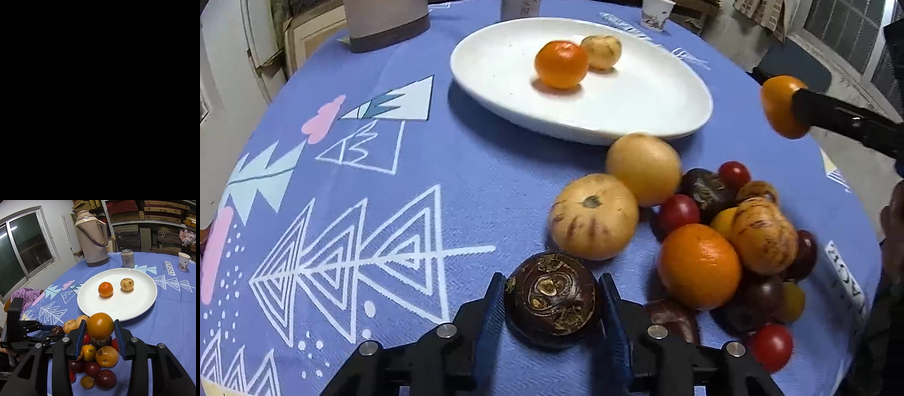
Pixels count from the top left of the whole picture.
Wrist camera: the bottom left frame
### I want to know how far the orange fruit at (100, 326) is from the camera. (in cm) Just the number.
10.8

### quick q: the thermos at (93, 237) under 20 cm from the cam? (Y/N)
N

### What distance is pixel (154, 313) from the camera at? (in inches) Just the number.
8.4

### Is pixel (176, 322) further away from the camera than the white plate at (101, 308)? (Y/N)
N

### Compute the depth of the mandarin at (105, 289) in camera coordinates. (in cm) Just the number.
28.1

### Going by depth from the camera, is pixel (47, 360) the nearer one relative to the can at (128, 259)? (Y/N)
Y

